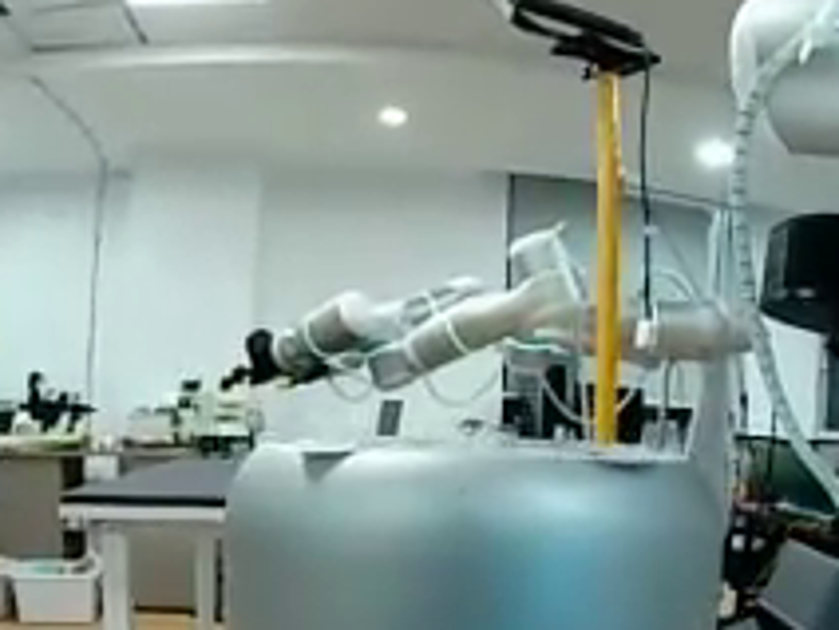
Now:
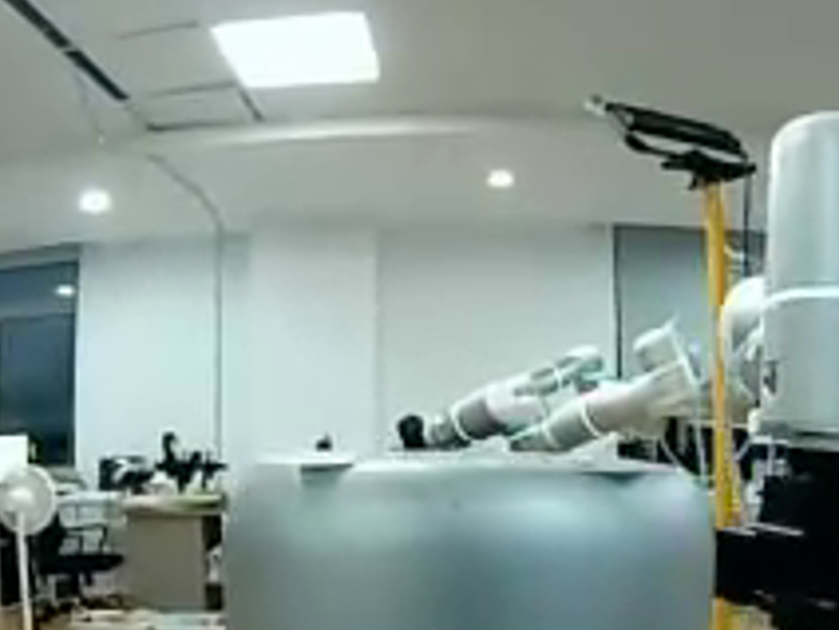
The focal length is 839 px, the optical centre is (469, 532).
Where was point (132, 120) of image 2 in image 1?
[14, 39]
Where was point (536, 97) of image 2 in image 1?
[431, 28]
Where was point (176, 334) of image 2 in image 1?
[52, 272]
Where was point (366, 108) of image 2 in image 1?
[254, 33]
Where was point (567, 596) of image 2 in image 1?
moved
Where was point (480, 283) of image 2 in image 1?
[367, 226]
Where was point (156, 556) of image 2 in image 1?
[14, 501]
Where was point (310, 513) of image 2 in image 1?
moved
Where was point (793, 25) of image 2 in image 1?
out of view
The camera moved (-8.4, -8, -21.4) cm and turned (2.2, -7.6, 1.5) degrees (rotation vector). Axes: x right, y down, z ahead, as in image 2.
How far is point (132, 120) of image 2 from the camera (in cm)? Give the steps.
Match in image 1: (14, 39)
Lens distortion: too large to triangulate
Depth ≈ 337.8 cm
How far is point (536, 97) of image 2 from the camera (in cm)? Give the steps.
Match in image 1: (431, 28)
Lens distortion: too large to triangulate
Depth ≈ 344.2 cm
